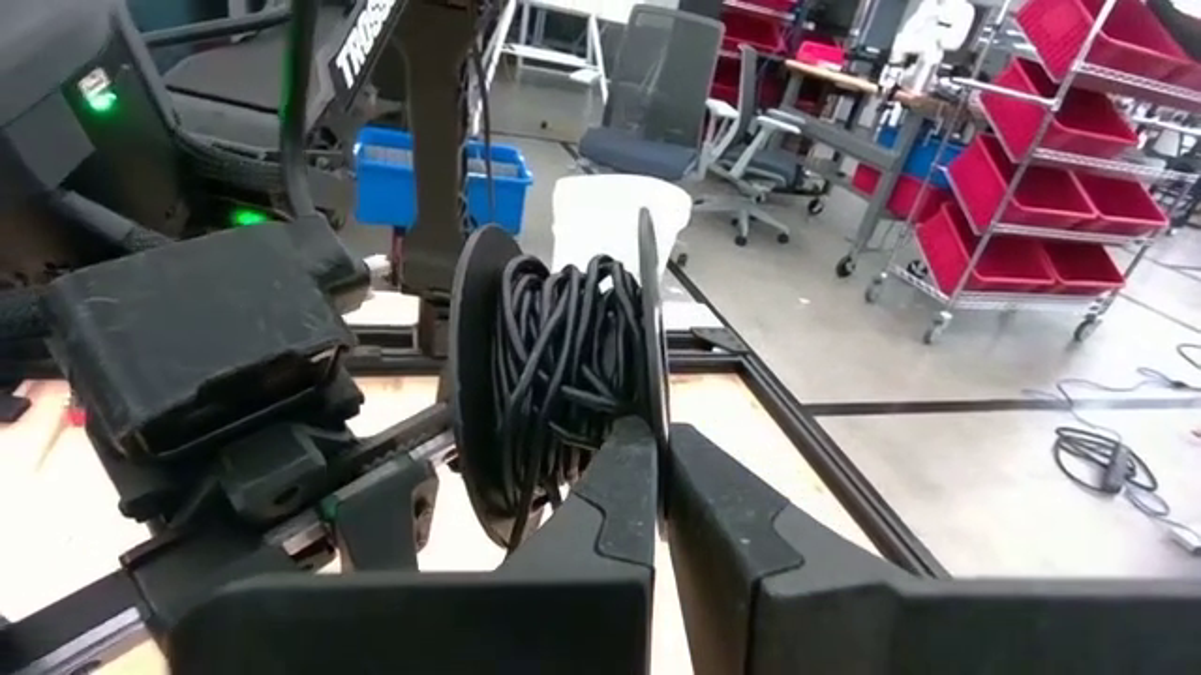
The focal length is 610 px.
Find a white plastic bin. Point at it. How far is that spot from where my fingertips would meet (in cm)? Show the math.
Where the fingertips would meet: pixel (662, 443), depth: about 10.9 cm
White plastic bin: pixel (597, 199), depth: about 178.5 cm
Ahead = object depth - fingertip depth = 178.5 - 10.9 = 167.6 cm
Right of the fingertips: about -2.8 cm
Down from the fingertips: about -43.4 cm
Total distance = sqrt(ahead^2 + right^2 + down^2) = sqrt(167.6^2 + (-2.8)^2 + (-43.4)^2) = 173.2 cm
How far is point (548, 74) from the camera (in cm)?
510.4
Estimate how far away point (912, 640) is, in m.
0.04
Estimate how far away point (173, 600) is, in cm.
12.4
